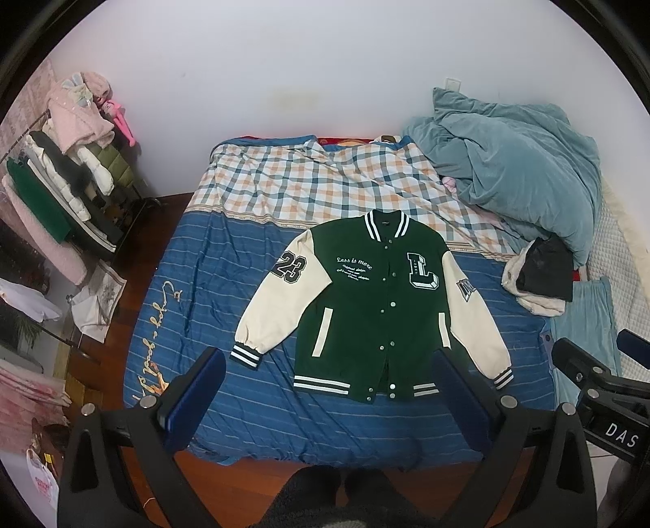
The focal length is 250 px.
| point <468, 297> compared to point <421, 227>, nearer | point <468, 297> |
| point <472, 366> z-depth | 61.4 cm |
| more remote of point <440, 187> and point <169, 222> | point <169, 222> |
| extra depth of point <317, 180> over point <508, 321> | 32.8 cm |
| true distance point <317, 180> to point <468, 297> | 75.9 cm |
